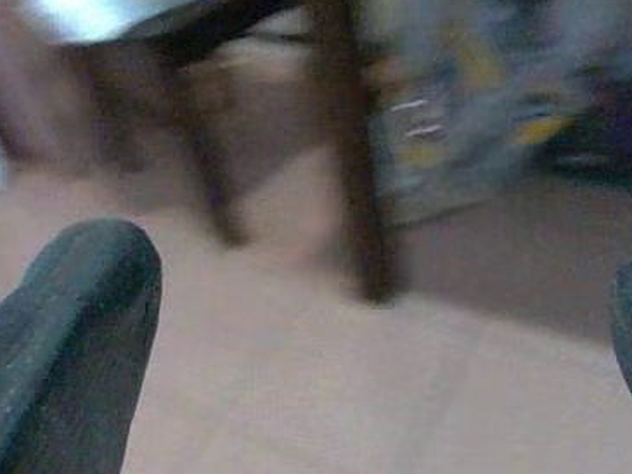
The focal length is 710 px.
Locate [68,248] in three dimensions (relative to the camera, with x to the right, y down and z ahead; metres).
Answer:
(-0.031, 0.001, 0.089)

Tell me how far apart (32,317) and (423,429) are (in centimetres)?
91.3

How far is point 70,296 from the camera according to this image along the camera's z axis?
0.08m

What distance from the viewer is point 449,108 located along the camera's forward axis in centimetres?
110.2

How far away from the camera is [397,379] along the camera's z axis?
3.257ft

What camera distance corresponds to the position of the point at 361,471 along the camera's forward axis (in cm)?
91.3

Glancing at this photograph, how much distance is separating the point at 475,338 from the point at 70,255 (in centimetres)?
97.8

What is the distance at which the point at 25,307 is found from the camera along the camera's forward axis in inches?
2.98

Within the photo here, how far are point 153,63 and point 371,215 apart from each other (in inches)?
15.25

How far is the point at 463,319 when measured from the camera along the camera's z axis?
1.04 metres

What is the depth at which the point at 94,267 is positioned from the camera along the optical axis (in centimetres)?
8.4

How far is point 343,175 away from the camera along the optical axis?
942 mm

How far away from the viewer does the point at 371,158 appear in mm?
930

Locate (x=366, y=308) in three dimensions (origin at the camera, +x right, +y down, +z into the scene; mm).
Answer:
(78, 111, 1096)

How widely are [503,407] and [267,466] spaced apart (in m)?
0.32

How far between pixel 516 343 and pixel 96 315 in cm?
98.1

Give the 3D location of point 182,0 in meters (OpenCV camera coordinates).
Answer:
(-0.198, -0.353, 1.060)
